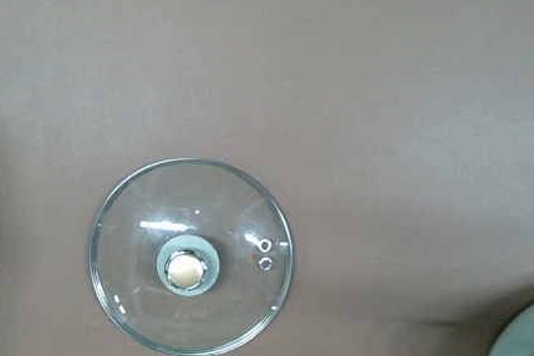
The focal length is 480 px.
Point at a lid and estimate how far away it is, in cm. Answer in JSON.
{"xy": [192, 247], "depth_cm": 54.0}
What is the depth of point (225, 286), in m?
0.572
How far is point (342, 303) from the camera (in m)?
0.567
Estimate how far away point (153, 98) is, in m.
0.547
